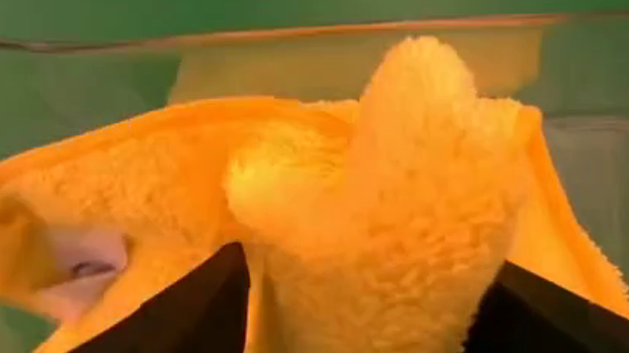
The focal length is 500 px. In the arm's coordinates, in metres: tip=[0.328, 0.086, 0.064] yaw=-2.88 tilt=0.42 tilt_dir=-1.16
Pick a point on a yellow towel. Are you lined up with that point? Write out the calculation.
Yellow towel: at (384, 192)
Spot straight below the gripper: (347, 275)
Error right in the image ~ 0.006 m
Error up in the image ~ 0.017 m
Image right, in the arm's axes = (cos(yaw), sin(yaw)) = (cos(-2.88), sin(-2.88)) = (-0.966, -0.259)
Image up, in the arm's axes = (-sin(yaw), cos(yaw)) = (0.259, -0.966)
Move = error right * image right + error up * image up = 0.006 * (-0.966, -0.259) + 0.017 * (0.259, -0.966) = (-0.001, -0.018) m
Goal = tip + move = (0.328, 0.086) + (-0.001, -0.018) = (0.327, 0.068) m
Length of the move = sqrt((-0.001)**2 + (-0.018)**2) = 0.018 m
Lined up (within 0.02 m)? 0.018 < 0.02, so yes
